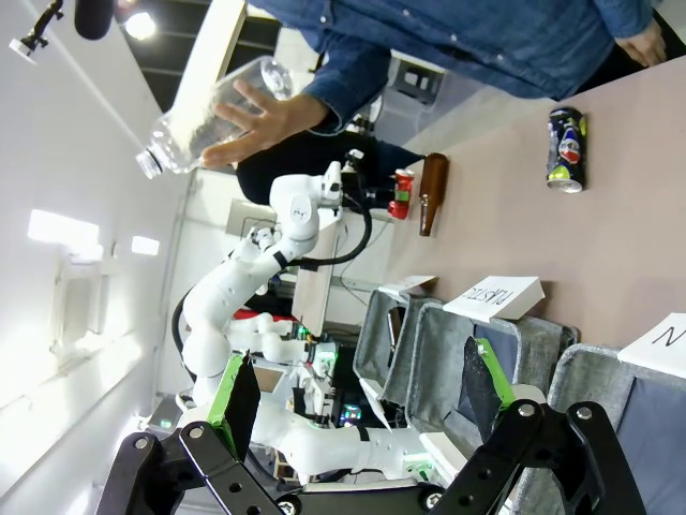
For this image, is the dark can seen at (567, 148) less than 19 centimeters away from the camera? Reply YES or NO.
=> NO
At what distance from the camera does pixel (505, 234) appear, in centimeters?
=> 62
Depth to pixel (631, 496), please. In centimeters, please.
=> 6
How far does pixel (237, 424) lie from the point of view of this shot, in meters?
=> 0.12
